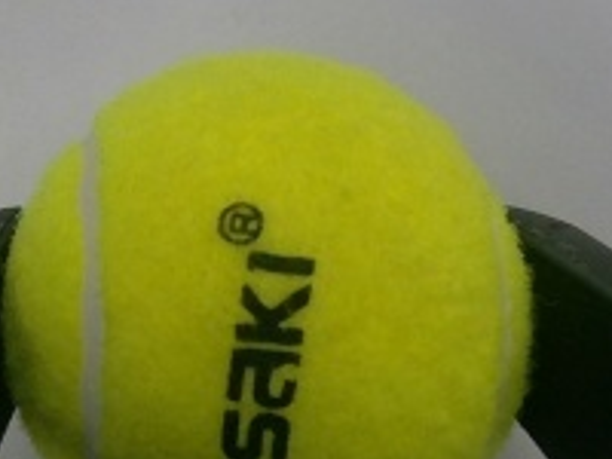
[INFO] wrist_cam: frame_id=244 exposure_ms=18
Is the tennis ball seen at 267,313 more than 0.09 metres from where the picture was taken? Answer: No
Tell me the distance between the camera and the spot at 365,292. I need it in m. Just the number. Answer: 0.069
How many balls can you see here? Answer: Just one.
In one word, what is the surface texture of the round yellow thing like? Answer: Fuzzy
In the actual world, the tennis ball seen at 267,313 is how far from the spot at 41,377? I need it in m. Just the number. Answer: 0.028
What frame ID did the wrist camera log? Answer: Frame ID 244.
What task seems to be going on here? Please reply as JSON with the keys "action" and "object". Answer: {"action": "gripping or about to grip", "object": "tennis ball"}
